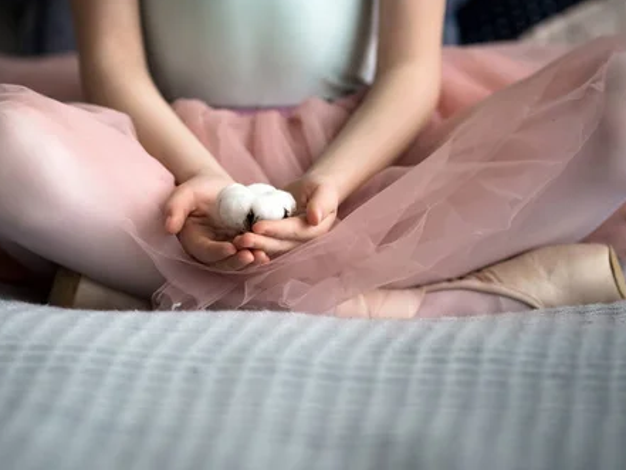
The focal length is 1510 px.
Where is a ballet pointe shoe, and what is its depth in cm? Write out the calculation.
Location: (513, 284)
Endpoints: (334, 310), (621, 267)
Size in the image = sqrt((621 - 334)**2 + (310 - 267)**2) = 290 px
Physical size ~ 21.2 cm
Depth = focal length * physical size / size in the image = 1510 * 21.2 / 290 = 110.4 cm
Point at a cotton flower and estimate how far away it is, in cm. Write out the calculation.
Location: (251, 205)
Endpoints: (216, 209), (294, 200)
Size in the image = sqrt((294 - 216)**2 + (209 - 200)**2) = 79 px
Physical size ~ 5.5 cm
Depth = focal length * physical size / size in the image = 1510 * 5.5 / 79 = 105.1 cm
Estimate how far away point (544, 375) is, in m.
0.91
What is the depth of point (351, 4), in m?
1.32
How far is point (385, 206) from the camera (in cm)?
107.1
